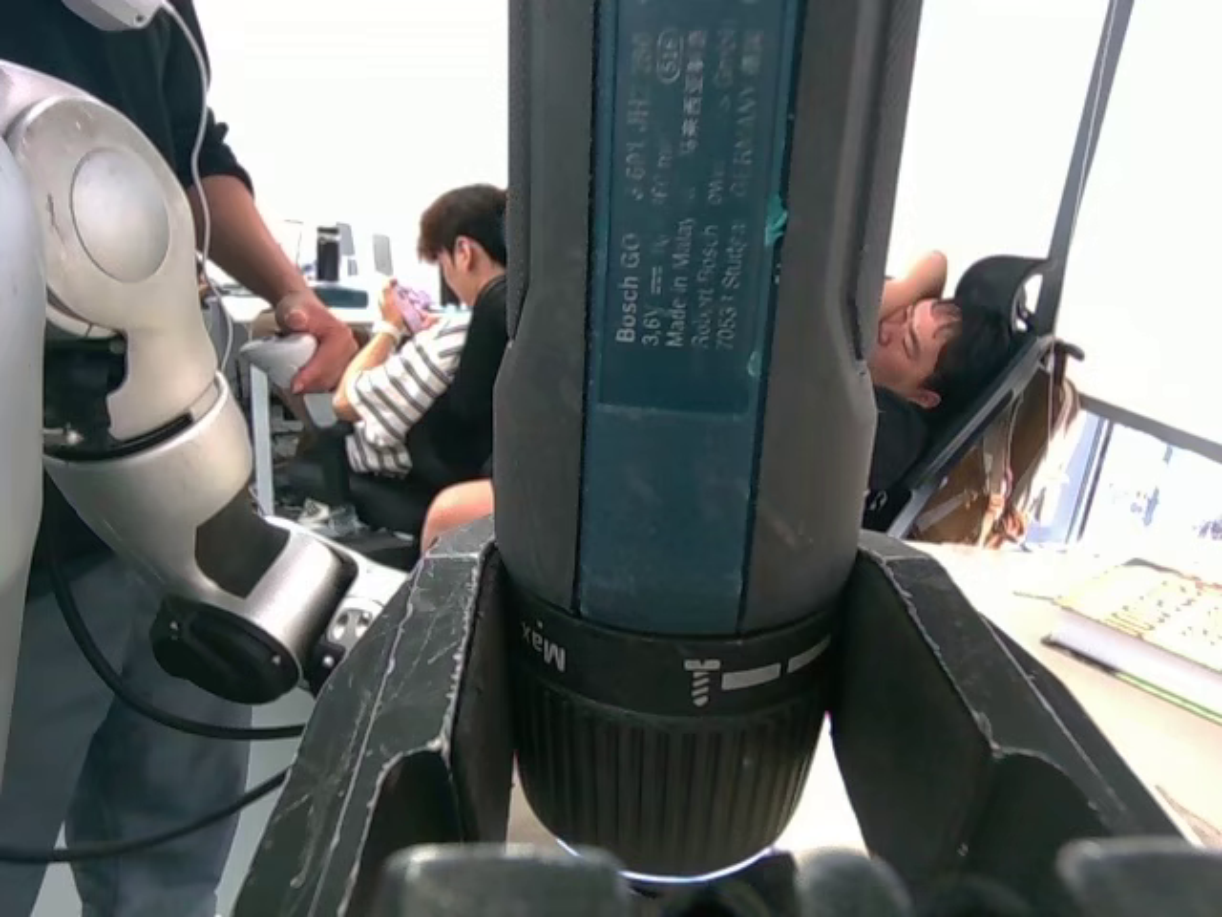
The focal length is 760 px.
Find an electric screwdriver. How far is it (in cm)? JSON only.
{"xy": [707, 144], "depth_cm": 5.9}
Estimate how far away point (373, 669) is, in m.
0.064
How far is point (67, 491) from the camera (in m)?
0.269
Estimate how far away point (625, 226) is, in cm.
6.1
